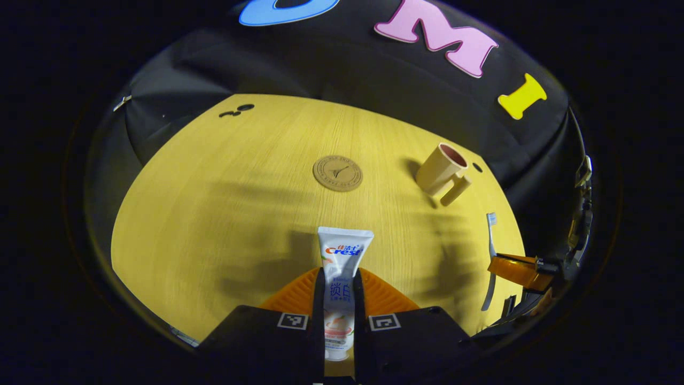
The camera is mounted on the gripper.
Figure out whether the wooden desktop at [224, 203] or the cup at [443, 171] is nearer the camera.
the wooden desktop
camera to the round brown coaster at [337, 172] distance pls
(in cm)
around 30.3 centimeters
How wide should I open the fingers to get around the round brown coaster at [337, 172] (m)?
around 0.090 meters
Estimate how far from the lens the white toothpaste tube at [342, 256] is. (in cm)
around 12.3 centimeters
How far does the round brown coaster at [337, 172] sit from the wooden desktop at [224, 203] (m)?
around 0.198 meters
